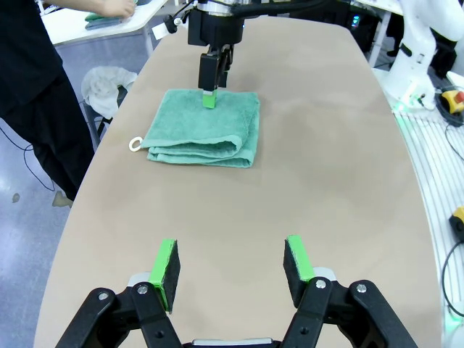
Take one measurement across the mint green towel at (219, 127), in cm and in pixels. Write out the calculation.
Real size ~ 19.3 cm
Opposite edges: (151, 124), (258, 130)
Size in the image = sqrt((258 - 151)**2 + (130 - 124)**2) = 107 px
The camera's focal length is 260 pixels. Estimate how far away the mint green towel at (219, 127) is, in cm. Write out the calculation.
Distance from the camera = focal length * real size / size in the image = 260 * 19.3 / 107 = 46.9 cm
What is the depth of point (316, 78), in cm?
56.0
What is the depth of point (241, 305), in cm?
30.1
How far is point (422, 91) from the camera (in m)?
0.670
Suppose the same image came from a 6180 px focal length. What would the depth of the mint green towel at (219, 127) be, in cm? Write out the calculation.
Distance from the camera = focal length * real size / size in the image = 6180 * 19.3 / 107 = 1114.7 cm
